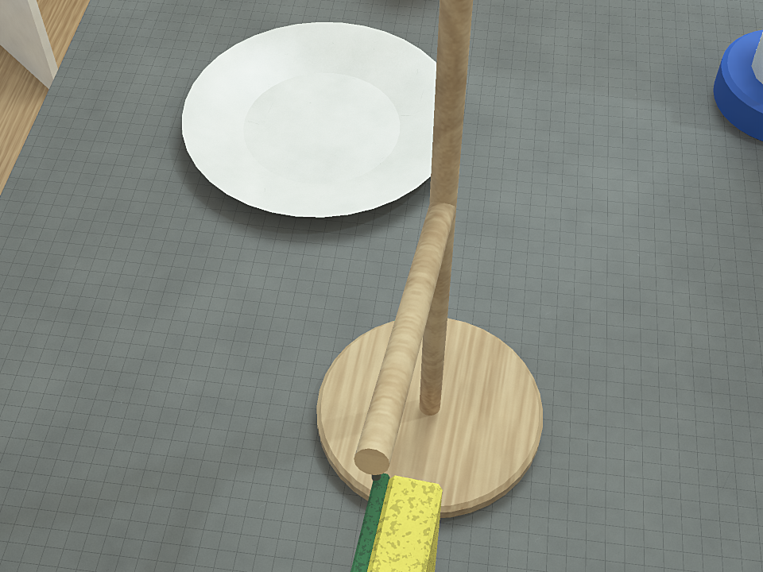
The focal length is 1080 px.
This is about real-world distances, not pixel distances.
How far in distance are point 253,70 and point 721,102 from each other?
1.292ft

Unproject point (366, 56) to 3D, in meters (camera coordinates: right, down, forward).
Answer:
(-0.013, -0.198, 0.932)

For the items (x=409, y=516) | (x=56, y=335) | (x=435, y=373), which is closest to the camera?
(x=409, y=516)

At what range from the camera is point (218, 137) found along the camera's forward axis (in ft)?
2.866

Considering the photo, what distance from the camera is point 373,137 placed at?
0.883 meters

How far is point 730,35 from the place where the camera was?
0.965 meters

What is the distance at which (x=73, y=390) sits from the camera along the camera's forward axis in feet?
2.437

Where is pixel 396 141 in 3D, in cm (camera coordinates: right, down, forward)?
(1.2, -11.8, 88.0)

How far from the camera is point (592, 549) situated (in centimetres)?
67.2

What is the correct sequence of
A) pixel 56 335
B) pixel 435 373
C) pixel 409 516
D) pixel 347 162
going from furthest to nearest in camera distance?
pixel 347 162, pixel 56 335, pixel 435 373, pixel 409 516

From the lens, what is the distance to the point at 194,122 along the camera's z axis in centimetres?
87.5

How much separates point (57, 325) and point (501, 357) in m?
0.318

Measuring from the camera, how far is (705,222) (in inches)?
32.78

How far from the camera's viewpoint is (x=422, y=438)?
0.704 metres

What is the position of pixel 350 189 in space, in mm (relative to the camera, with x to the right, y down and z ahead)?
(-24, -75, 842)

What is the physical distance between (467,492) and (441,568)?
5.0 centimetres

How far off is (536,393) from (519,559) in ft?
0.374

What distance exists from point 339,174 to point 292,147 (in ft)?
0.162

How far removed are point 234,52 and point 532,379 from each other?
39.8 centimetres

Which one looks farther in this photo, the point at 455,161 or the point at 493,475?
the point at 493,475

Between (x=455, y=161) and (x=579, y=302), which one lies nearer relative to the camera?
(x=455, y=161)

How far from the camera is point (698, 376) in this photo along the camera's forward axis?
2.457ft
